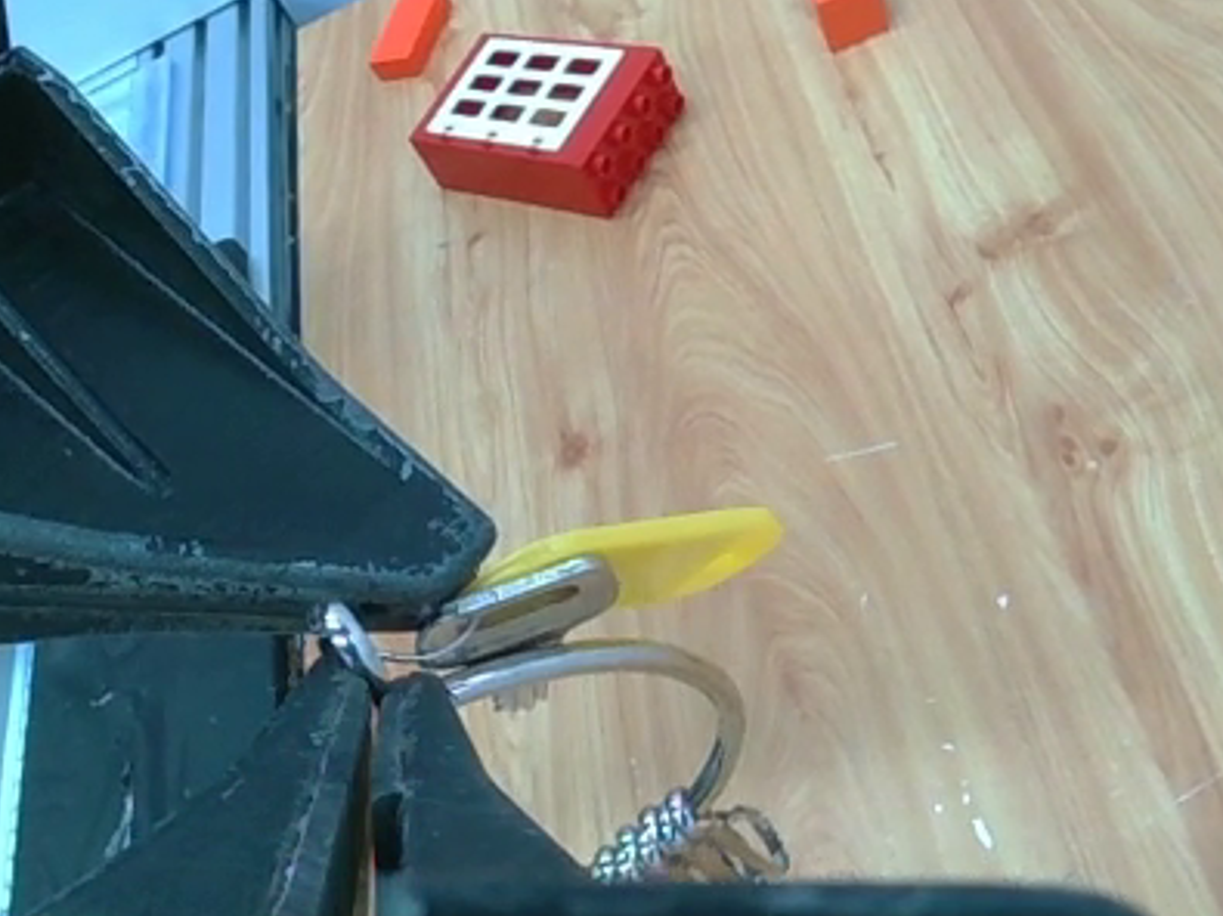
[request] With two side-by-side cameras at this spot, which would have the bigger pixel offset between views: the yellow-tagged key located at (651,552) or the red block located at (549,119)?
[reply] The yellow-tagged key.
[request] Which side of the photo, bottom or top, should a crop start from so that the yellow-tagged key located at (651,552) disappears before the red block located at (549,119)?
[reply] Bottom.
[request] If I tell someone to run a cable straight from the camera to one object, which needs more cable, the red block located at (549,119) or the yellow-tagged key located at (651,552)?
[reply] The red block.
